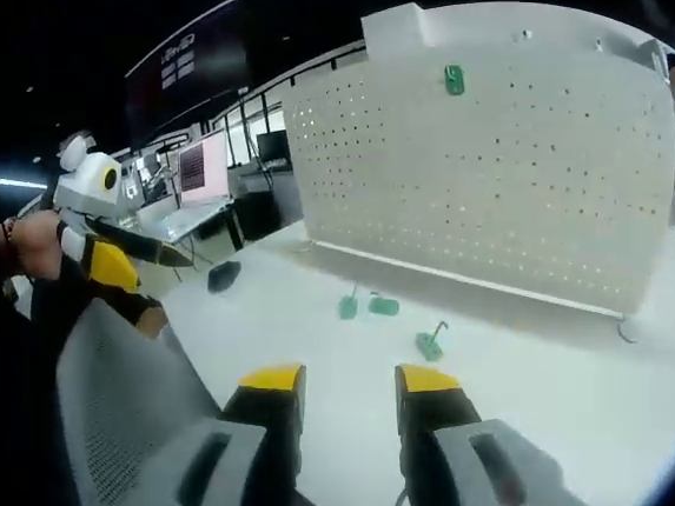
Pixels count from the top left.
At what distance from the camera does the white pegboard mounting plate at pixel (483, 172) appear? Answer in a sentence. -> The estimated depth of the white pegboard mounting plate at pixel (483, 172) from the camera is 11.2 inches.
What distance separates the surface at (402, 94) from the white pegboard mounting plate at pixel (483, 172)? Answer in a sentence. -> The white pegboard mounting plate at pixel (483, 172) lies at a distance from the surface at (402, 94) of about 6.4 inches.
Under 40 inches from the camera, the black mouse at pixel (224, 274)? Reply YES or NO. -> YES
Quick sanity check: the surface at (182, 320) more than 8 inches out from the camera? Reply YES or NO. -> YES
Tell me the distance from the viewpoint to the surface at (378, 53). Answer in a sentence. -> From the viewpoint of this photo, the surface at (378, 53) is 84.3 inches away.
Does the surface at (288, 125) fall at a range of less than 9 inches from the camera? Reply YES or NO. -> NO
